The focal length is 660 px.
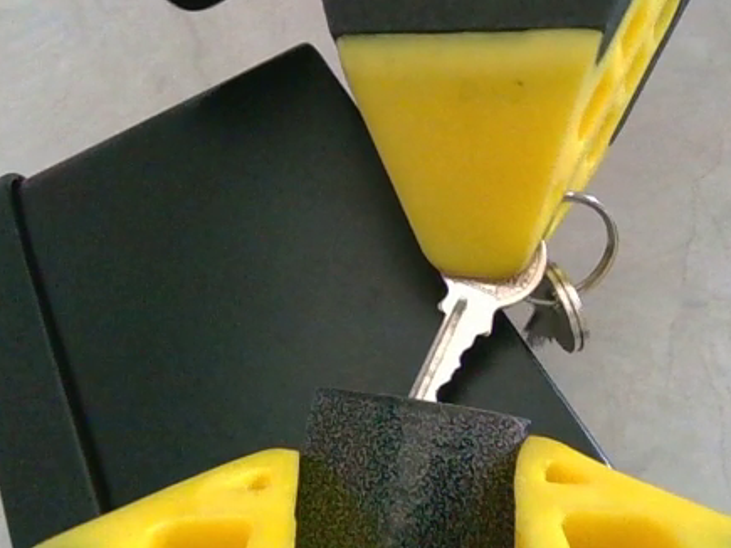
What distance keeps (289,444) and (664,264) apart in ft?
0.781

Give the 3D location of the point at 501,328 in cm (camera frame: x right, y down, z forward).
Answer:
(2.2, 0.9, 10.7)

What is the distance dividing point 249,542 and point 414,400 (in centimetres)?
3.0

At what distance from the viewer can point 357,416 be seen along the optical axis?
8.8 cm

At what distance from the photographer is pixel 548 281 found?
0.105 m

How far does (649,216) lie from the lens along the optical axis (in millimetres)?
304

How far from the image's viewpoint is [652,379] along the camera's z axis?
0.895 feet

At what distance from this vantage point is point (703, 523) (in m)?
0.065

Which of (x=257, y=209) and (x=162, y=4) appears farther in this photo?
(x=162, y=4)

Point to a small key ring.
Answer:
(592, 234)

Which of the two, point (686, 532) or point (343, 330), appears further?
point (343, 330)

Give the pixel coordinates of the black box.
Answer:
[192,298]

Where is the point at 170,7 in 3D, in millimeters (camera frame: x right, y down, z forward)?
(-125, -171, 417)

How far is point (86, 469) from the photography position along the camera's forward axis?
114 mm

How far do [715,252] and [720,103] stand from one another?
8.8 centimetres

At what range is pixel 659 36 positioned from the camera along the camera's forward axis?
10.3cm

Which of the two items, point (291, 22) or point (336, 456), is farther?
point (291, 22)

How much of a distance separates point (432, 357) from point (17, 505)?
0.074 metres

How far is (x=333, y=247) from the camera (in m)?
0.120
